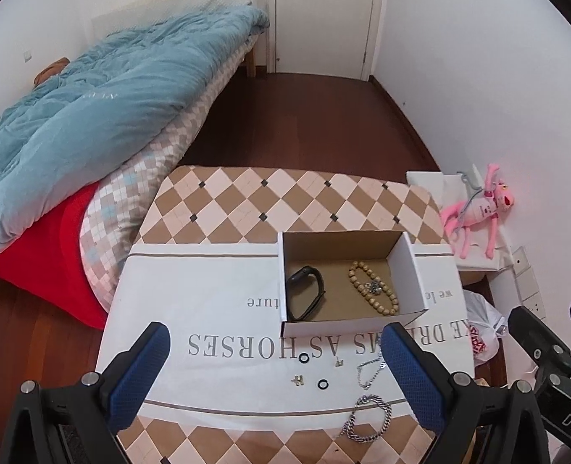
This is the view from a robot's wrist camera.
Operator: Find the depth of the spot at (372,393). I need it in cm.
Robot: Roughly 27.3 centimeters.
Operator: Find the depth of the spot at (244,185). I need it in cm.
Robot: Roughly 47.9 centimeters.
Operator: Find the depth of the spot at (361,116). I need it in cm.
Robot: Roughly 159.0 centimeters.
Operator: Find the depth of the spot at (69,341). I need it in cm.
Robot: Roughly 63.7 centimeters.
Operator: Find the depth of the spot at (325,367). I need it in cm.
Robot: Roughly 29.5 centimeters.
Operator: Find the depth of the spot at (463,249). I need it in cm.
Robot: Roughly 71.8 centimeters.
